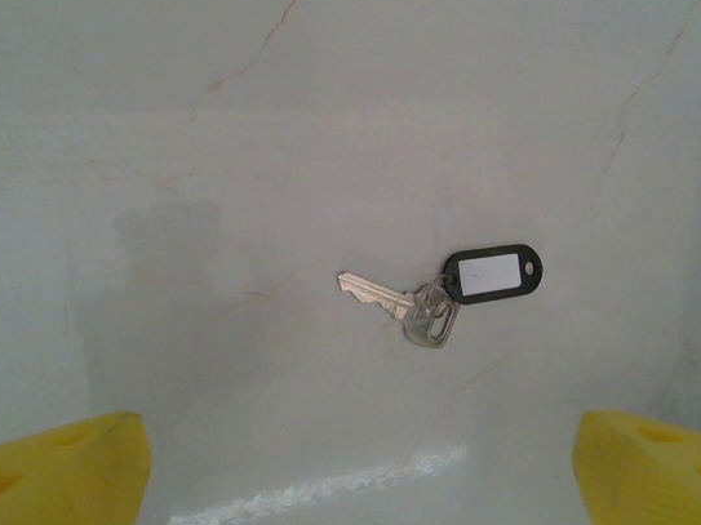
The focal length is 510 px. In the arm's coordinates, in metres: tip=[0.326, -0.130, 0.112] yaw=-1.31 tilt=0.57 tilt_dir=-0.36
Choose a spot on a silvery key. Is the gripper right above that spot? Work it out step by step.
Silvery key: at (404, 305)
Where the gripper would land: (267, 348)
Offset right in the picture: about 0.054 m
Offset up in the picture: about 0.013 m
Picture right, in the arm's axes = (cos(yaw), sin(yaw)) = (cos(-1.31), sin(-1.31)) = (0.258, -0.966)
Picture up, in the arm's axes = (-sin(yaw), cos(yaw)) = (0.966, 0.258)
Move = offset right * picture right + offset up * picture up = 0.054 * (0.258, -0.966) + 0.013 * (0.966, 0.258) = (0.026, -0.049) m
New position = tip + move = (0.326, -0.130) + (0.026, -0.049) = (0.352, -0.179) m
Length of the move = sqrt(0.026^2 + (-0.049)^2) = 0.055 m
Lined up (within 0.02 m)? 0.055 >= 0.02, so no
